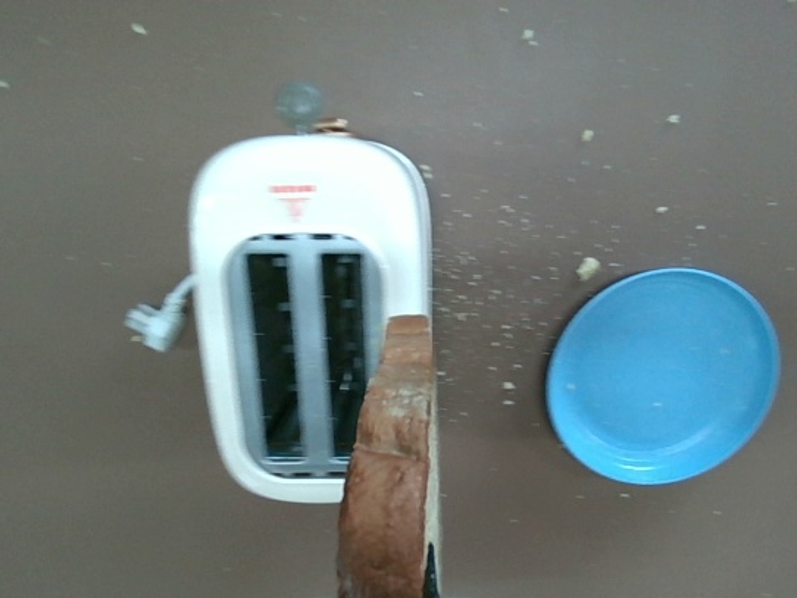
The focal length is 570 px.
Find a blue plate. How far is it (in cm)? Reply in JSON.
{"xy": [662, 375], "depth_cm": 50.4}
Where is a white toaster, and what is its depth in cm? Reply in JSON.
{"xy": [237, 221], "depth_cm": 30.3}
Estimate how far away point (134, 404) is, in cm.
51.1
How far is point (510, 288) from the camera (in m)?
0.483
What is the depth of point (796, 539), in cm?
56.8
